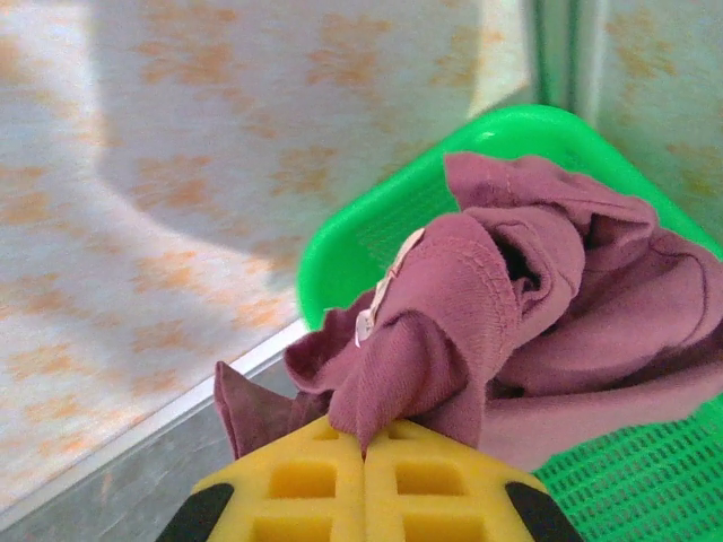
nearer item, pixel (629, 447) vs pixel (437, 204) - pixel (629, 447)
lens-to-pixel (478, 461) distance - 6.9 centimetres
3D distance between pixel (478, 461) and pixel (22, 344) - 41.1 centimetres
